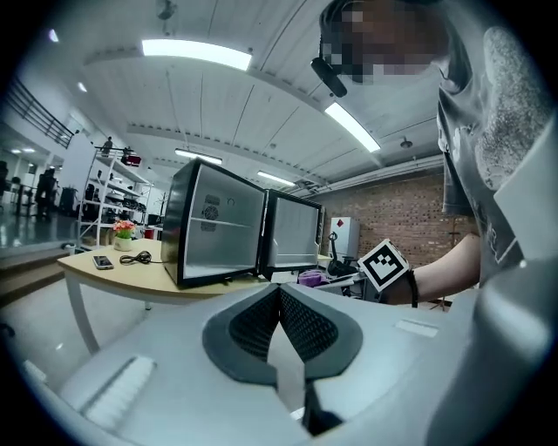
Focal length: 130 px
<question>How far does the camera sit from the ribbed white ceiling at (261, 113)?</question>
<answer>1.82 m.</answer>
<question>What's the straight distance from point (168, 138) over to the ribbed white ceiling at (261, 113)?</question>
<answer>2.14 m.</answer>
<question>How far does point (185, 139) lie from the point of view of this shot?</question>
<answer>2.25 m.</answer>
